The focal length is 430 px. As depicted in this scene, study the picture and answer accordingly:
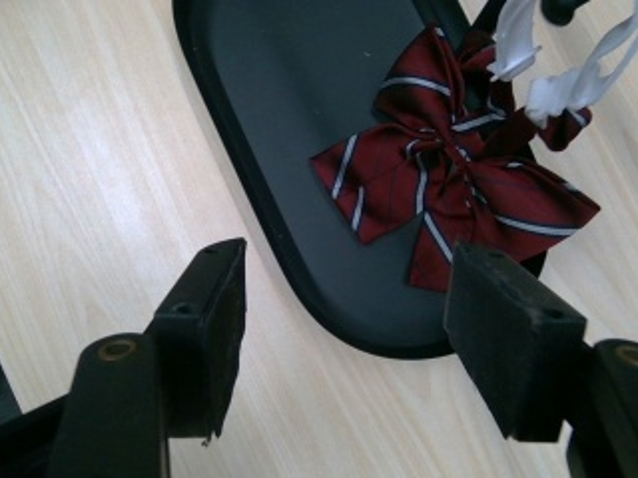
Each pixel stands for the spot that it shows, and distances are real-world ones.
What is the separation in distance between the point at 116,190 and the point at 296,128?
4.80 inches

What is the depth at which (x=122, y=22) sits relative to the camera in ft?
0.904

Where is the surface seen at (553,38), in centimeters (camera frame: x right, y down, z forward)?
(14.7, -12.6, 27.5)

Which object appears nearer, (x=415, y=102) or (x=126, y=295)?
(x=415, y=102)

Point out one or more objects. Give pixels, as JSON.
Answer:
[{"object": "white strap", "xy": [565, 94]}, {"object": "bow tie", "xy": [451, 180]}]

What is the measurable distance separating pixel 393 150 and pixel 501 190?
72 mm

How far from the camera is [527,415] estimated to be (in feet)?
0.244

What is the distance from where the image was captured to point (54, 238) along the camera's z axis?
272mm

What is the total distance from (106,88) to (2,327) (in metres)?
0.169

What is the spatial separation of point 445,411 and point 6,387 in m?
0.360

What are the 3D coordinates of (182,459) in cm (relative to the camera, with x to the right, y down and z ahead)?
(-8.6, 13.8, 26.7)

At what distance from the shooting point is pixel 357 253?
0.883 feet

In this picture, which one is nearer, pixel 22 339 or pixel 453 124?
pixel 453 124

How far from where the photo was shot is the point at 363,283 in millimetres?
269

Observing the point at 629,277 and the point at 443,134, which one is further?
the point at 629,277

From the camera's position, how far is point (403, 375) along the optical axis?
27.0 cm

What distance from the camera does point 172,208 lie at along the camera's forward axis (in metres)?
0.273

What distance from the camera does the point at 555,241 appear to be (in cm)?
21.2
